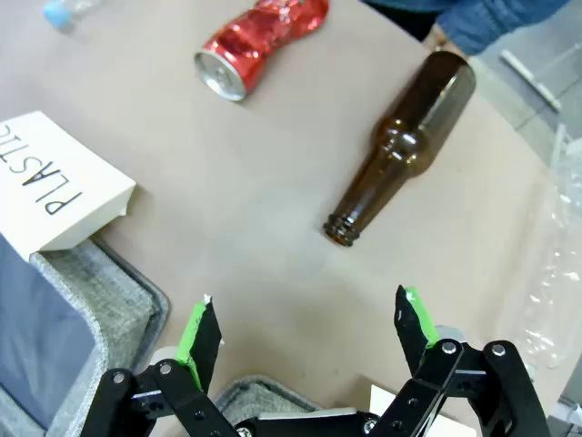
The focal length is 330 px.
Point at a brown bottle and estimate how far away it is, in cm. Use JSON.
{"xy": [409, 147], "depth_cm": 22.2}
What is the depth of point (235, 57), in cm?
21.9
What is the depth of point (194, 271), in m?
0.243
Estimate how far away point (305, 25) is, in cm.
25.3
